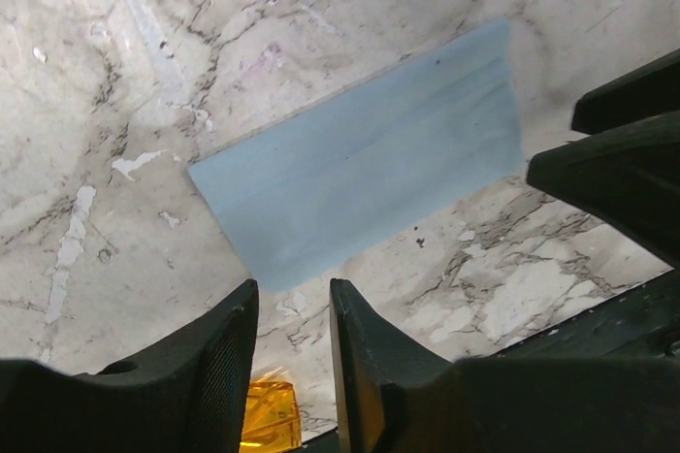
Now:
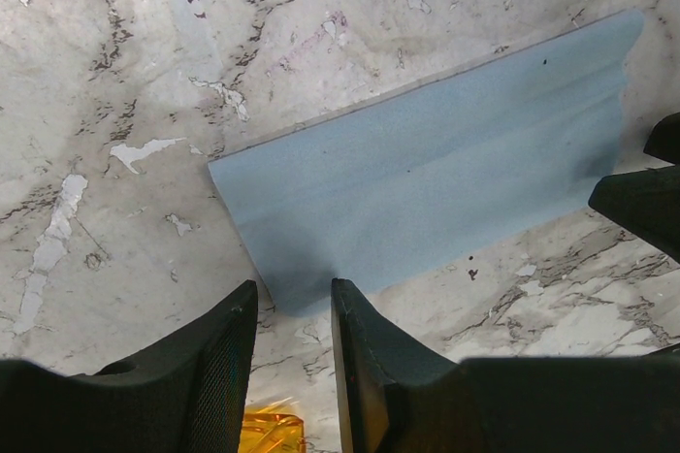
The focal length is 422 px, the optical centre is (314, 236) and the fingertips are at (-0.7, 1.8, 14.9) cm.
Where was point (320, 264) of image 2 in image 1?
[289, 243]
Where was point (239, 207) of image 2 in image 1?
[215, 200]
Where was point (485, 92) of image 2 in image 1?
[397, 90]
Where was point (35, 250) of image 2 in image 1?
[58, 250]
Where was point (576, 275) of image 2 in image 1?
[512, 236]
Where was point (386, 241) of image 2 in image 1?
[340, 219]
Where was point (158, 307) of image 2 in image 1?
[160, 291]
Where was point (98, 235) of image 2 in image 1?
[107, 233]
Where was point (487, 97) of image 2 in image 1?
[400, 94]
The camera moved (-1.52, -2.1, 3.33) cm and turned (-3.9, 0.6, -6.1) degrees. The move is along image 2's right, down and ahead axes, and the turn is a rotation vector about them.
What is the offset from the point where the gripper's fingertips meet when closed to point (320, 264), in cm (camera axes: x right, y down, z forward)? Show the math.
Same point in image 1: (289, 243)
Lens distortion: small
With the camera's turn undone = (289, 243) rotated by (3.9, -0.6, 6.1) degrees = (285, 211)
Disparity in y = 211 - 264 = -53 px
Pixels from centre = 211 - 236 = -25 px
Depth = (focal length * move down - pixels from centre * move ahead) / disparity = (422 * (-2.1) - (-25) * 3.33) / (-53) = (-886.2 - (-83.25)) / (-53) = -802.95 / (-53) = 15.2 cm
Right of the camera = (x - centre x) * depth / focal length = (320 - 314) * 15.2 / 422 = 0.2 cm
Down from the camera = (y - centre y) * depth / focal length = (264 - 236) * 15.2 / 422 = 1.0 cm
From the fingertips = (right, down, depth) - fingertips = (0.2, 1.0, 15.2) - (-0.7, 1.8, 14.9) = (0.9, -0.8, 0.3) cm
Between the fingers? maybe
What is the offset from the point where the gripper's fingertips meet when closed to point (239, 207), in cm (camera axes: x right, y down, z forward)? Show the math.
Same point in image 1: (215, 200)
Lens distortion: small
With the camera's turn undone = (215, 200) rotated by (3.9, -0.6, 6.1) degrees = (215, 160)
Disparity in y = 160 - 207 = -47 px
Pixels from centre = 160 - 236 = -76 px
Depth = (focal length * move down - pixels from centre * move ahead) / disparity = (422 * (-2.1) - (-76) * 3.33) / (-47) = (-886.2 - (-253.08)) / (-47) = -633.12 / (-47) = 13.5 cm
Right of the camera = (x - centre x) * depth / focal length = (239 - 314) * 13.5 / 422 = -2.4 cm
Down from the camera = (y - centre y) * depth / focal length = (207 - 236) * 13.5 / 422 = -0.9 cm
From the fingertips = (right, down, depth) - fingertips = (-2.4, -0.9, 13.5) - (-0.7, 1.8, 14.9) = (-1.7, -2.7, -1.4) cm
Between the fingers? no
